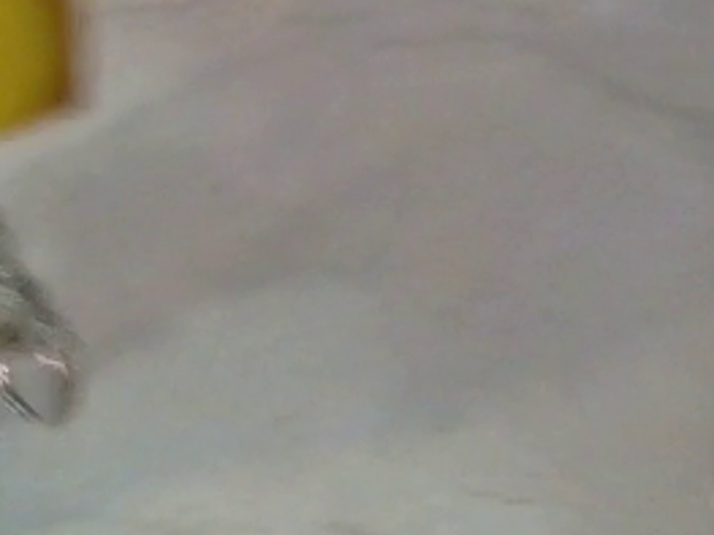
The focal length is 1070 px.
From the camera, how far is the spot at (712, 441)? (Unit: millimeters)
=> 340 millimeters
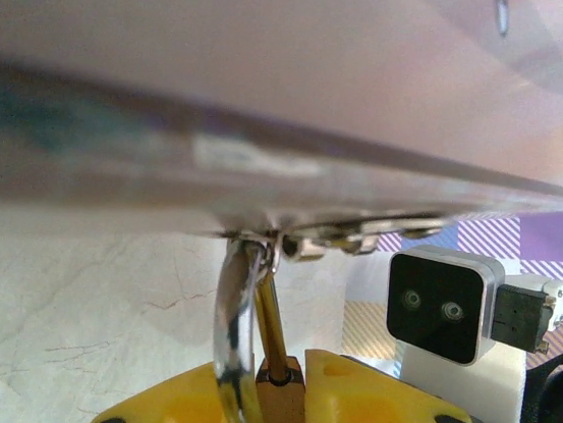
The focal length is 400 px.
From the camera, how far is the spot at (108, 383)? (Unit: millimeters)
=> 170 millimeters
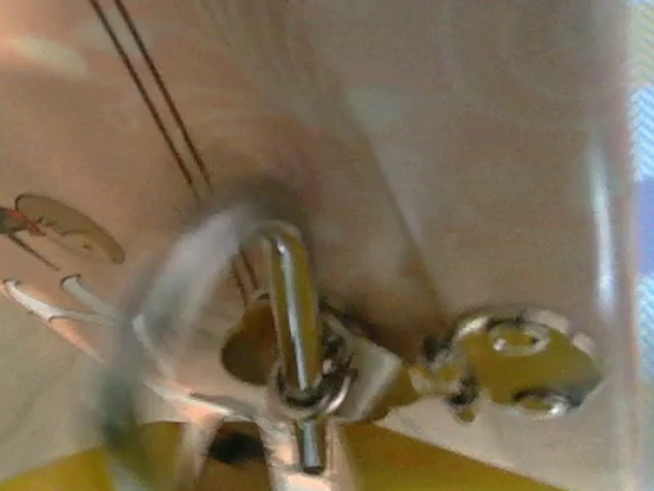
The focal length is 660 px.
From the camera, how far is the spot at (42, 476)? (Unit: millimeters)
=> 72 millimeters
